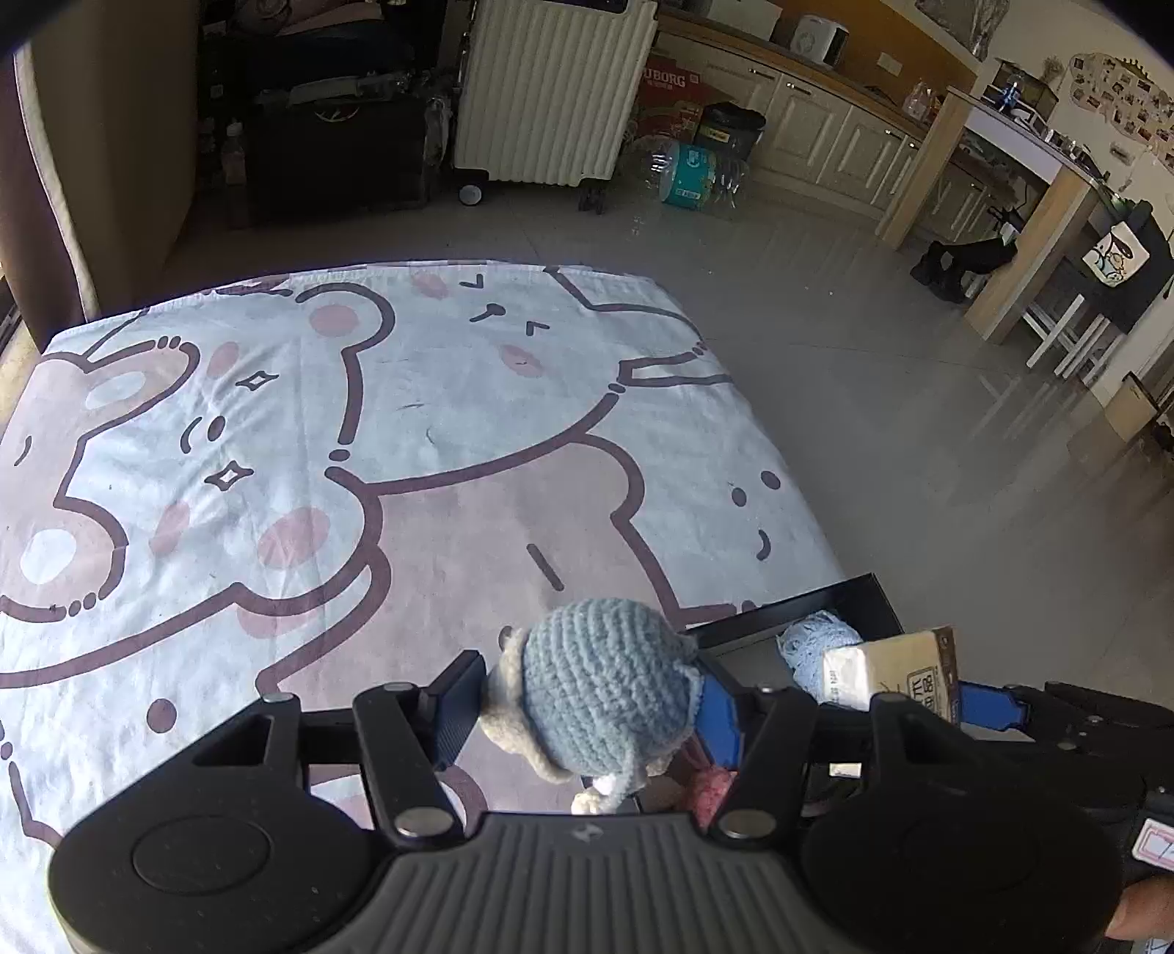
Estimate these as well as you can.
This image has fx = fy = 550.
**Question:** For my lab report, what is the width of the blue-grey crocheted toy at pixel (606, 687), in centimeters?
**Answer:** 5.0 cm

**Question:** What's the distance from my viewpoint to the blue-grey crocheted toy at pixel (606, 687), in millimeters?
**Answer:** Somewhere near 122 mm.

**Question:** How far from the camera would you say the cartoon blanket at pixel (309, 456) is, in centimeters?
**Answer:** Roughly 34.2 cm from the viewpoint.

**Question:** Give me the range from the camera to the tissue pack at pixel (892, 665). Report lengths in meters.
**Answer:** The tissue pack at pixel (892, 665) sits about 0.185 m away.

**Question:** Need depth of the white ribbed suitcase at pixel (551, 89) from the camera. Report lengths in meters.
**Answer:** Roughly 0.804 m from the viewpoint.

